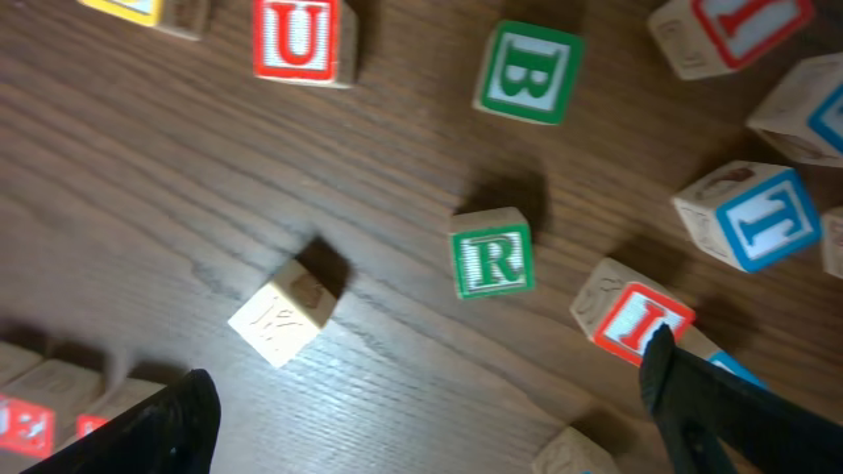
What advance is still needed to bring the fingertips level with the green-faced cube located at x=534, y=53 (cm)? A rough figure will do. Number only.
9
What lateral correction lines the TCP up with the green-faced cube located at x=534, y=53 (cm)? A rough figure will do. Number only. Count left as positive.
-4
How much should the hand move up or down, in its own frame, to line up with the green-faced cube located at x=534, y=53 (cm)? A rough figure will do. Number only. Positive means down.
-7
